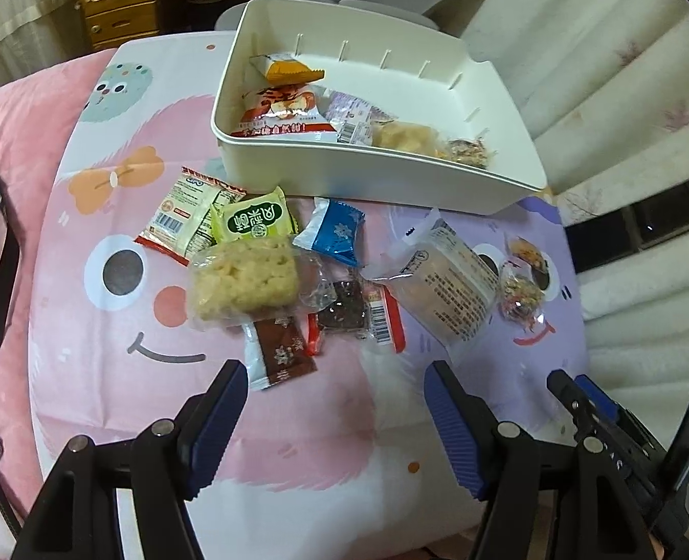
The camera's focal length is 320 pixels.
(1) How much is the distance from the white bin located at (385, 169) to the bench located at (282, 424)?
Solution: 217 millimetres
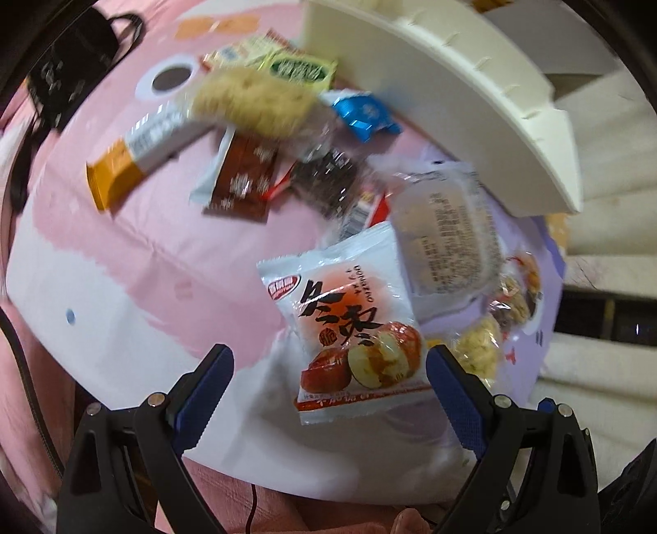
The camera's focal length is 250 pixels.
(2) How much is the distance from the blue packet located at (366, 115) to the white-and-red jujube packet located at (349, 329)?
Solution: 147 millimetres
